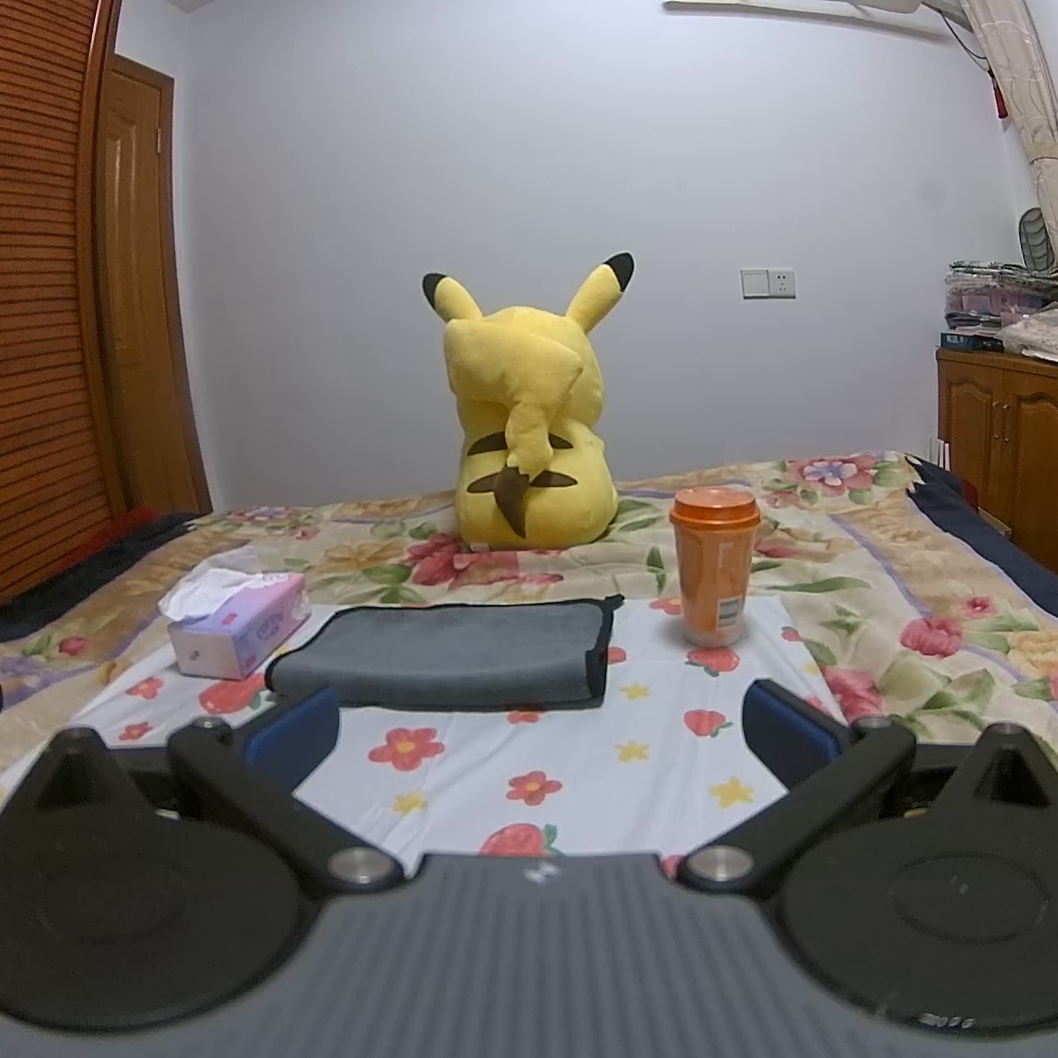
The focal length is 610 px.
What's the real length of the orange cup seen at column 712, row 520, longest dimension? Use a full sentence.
Lengthwise, the orange cup seen at column 712, row 520 comes in at around 142 millimetres.
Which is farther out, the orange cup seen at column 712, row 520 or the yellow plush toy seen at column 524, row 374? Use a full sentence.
Out of the orange cup seen at column 712, row 520 and the yellow plush toy seen at column 524, row 374, the one further from the camera is the yellow plush toy.
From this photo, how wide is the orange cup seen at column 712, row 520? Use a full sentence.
The orange cup seen at column 712, row 520 is roughly 63 millimetres across.
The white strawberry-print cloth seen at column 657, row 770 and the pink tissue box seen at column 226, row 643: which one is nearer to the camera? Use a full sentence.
In the comparison between the white strawberry-print cloth seen at column 657, row 770 and the pink tissue box seen at column 226, row 643, the closer to the camera is the white strawberry-print cloth.
